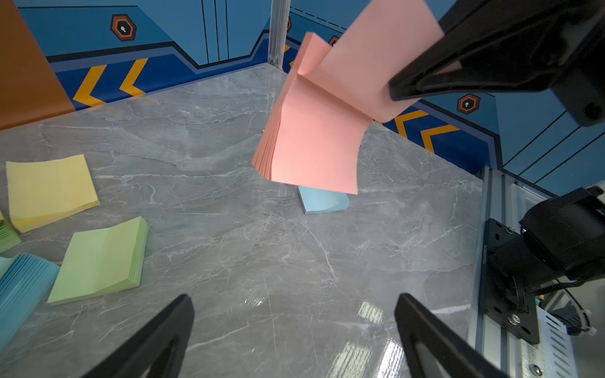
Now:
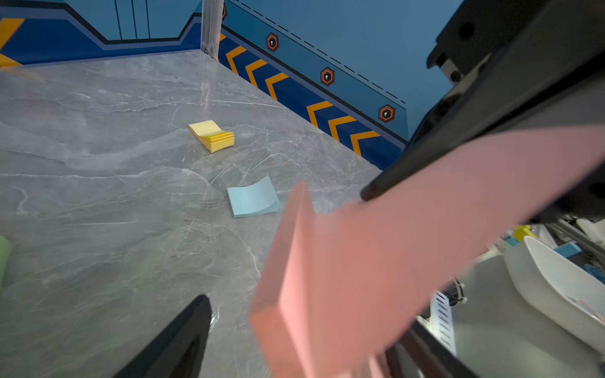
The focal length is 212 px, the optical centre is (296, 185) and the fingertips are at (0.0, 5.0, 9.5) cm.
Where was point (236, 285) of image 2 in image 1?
[311, 276]
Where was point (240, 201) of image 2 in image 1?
[311, 199]
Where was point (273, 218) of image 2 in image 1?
[342, 216]
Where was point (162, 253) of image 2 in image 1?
[247, 241]
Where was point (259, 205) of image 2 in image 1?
[329, 203]
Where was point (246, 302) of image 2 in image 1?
[320, 294]
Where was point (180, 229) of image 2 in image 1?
[261, 221]
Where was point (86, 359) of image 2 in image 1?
[199, 320]
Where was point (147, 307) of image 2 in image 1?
[239, 286]
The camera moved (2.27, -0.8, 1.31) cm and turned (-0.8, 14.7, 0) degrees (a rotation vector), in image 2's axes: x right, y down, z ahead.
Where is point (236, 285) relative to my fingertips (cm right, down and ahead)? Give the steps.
In image 1: (311, 276)
Lens distortion: small
Corrected for the turn = (311, 276) rotated by (0.8, -14.7, 0) degrees = (256, 274)
Shift in x = 256 − 236 = 20 px
Pixels from centre = 256 − 296 = -40 px
Depth = (focal length × move right − pixels from centre × move ahead) / shift = (212 × 2.27 − (-40) × 1.31) / 20 = (481.24 − (-52.4)) / 20 = 533.64 / 20 = 26.7 cm
Right of the camera ≈ -7.4 cm
Down from the camera ≈ 11.7 cm
From the fingertips = (right, down, depth) − fingertips = (-7.4, 11.7, 26.7) − (0.0, 5.0, 9.5) = (-7.4, 6.7, 17.2) cm
Between the fingers? no
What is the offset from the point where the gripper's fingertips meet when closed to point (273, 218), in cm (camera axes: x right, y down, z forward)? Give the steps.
In image 1: (342, 216)
Lens distortion: small
Corrected for the turn = (342, 216) rotated by (0.8, -14.7, 0) degrees = (287, 212)
Shift in x = 287 − 273 = 14 px
Pixels from centre = 287 − 296 = -9 px
Depth = (focal length × move right − pixels from centre × move ahead) / shift = (212 × 2.27 − (-9) × 1.31) / 14 = (481.24 − (-11.79)) / 14 = 493.03 / 14 = 35.2 cm
Right of the camera ≈ -3.8 cm
Down from the camera ≈ 5.1 cm
From the fingertips = (right, down, depth) − fingertips = (-3.8, 5.1, 35.2) − (0.0, 5.0, 9.5) = (-3.8, 0.1, 25.7) cm
Between the fingers? no
